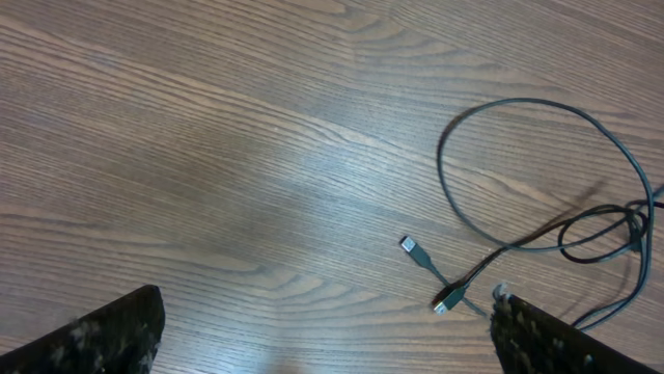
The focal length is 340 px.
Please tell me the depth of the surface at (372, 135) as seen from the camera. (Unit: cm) 36.2
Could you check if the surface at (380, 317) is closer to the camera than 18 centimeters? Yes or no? No.
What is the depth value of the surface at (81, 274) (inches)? 12.9
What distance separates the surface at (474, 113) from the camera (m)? 0.378
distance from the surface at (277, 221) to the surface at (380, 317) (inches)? 6.1
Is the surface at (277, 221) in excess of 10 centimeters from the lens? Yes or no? Yes.
